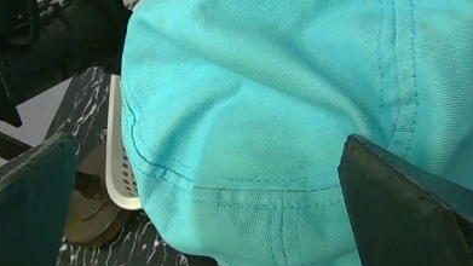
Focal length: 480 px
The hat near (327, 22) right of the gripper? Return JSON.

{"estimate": true}

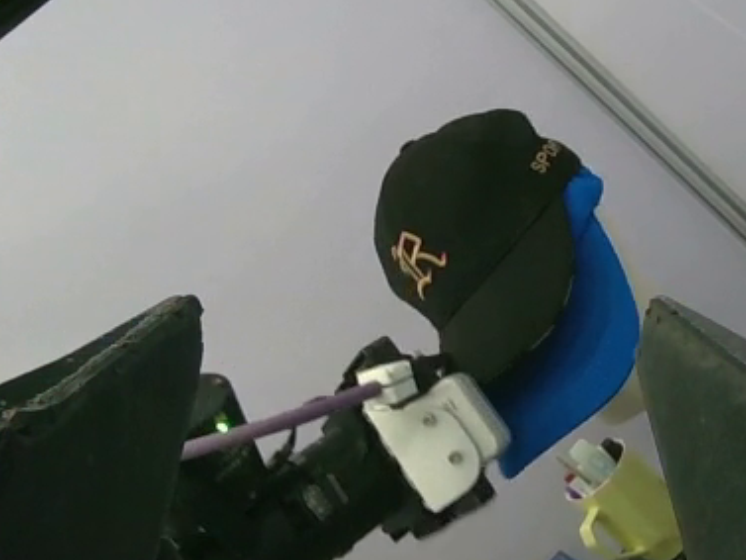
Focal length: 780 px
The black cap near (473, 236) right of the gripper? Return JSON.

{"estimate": true}

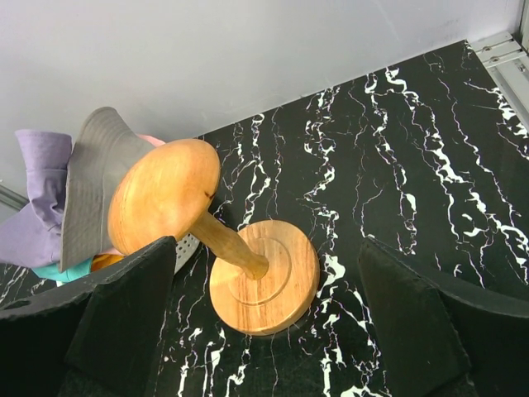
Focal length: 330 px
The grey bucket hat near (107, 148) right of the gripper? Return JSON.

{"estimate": false}

